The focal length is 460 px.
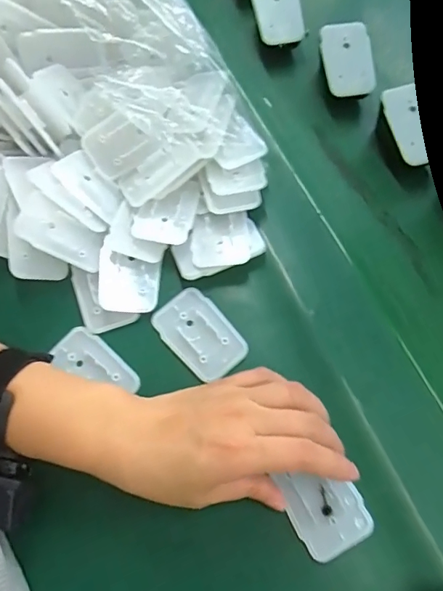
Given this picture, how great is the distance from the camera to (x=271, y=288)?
1.134 ft

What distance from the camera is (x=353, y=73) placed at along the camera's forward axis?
39.4 cm

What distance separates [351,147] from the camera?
16.02 inches

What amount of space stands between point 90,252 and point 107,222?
2.6 centimetres

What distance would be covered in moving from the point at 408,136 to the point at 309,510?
0.288 metres

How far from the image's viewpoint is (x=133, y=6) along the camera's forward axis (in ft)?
1.160

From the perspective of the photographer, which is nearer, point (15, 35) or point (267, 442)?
point (267, 442)

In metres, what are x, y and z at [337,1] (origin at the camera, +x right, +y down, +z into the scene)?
(0.128, -0.324, 0.503)

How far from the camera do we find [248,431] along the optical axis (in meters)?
0.252

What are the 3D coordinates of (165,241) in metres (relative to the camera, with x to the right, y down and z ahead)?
(-0.044, -0.042, 0.355)

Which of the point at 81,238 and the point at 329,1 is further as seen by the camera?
the point at 329,1

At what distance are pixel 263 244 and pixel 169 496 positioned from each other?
19.1 centimetres

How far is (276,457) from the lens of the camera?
246mm

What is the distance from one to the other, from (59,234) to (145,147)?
9.8cm

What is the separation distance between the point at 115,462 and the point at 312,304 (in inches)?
7.03

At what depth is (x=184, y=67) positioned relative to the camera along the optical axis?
1.158 feet

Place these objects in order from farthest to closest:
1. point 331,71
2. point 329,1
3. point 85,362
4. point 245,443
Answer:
1. point 329,1
2. point 331,71
3. point 85,362
4. point 245,443

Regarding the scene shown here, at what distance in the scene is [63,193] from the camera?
14.05 inches

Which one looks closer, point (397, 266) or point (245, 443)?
point (245, 443)

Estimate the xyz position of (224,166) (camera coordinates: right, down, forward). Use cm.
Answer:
(0.2, -10.1, 35.8)

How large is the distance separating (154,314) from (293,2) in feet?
1.029

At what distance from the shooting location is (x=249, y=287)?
0.354m

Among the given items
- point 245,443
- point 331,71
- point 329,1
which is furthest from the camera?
point 329,1
